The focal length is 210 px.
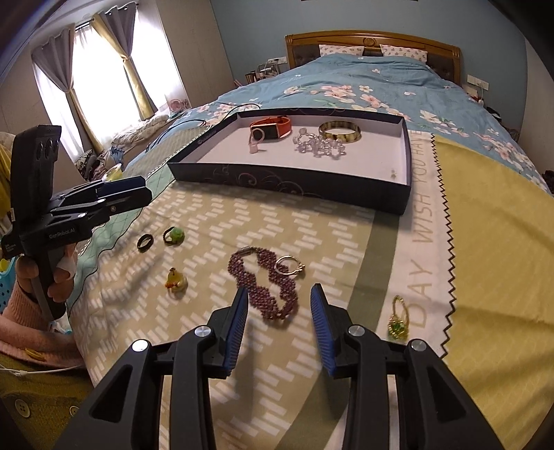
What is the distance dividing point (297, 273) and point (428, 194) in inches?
6.12

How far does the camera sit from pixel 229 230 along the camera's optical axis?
189mm

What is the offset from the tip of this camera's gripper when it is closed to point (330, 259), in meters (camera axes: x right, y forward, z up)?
(0.037, 0.021, 0.023)

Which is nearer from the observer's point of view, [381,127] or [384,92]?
[381,127]

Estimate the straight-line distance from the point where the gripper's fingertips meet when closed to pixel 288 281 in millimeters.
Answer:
18

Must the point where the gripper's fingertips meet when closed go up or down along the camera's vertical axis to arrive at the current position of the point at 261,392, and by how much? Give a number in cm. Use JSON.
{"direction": "down", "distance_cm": 5.1}

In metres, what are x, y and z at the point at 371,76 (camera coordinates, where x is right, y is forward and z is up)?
(0.557, 0.898, 0.977)

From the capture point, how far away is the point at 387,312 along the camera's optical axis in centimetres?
11.5

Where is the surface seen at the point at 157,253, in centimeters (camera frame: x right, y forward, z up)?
(-12.1, 19.0, -1.4)

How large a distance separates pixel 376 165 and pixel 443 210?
9.2 centimetres

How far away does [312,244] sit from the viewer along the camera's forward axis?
162 mm

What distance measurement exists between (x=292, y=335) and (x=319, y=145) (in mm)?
230

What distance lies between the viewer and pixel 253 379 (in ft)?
0.35

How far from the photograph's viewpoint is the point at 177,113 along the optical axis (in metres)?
1.98

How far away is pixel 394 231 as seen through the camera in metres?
0.15

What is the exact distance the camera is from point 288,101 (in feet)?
1.85

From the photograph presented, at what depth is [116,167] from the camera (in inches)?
13.20

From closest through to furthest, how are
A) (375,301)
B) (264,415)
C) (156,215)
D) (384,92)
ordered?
(264,415) → (375,301) → (156,215) → (384,92)

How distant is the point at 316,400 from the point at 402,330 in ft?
0.21

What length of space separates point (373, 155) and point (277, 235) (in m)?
0.16

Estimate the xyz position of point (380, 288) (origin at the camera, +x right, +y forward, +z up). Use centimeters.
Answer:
(6.8, 12.7, -3.2)

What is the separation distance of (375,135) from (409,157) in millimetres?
115

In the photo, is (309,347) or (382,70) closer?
(309,347)

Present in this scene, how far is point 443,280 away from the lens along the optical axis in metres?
0.12

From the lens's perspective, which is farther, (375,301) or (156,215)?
(156,215)

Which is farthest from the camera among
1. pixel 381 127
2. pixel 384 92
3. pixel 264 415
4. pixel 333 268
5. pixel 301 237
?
pixel 384 92

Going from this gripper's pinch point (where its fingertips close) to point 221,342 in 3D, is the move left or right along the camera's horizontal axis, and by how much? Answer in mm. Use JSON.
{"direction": "left", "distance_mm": 23}
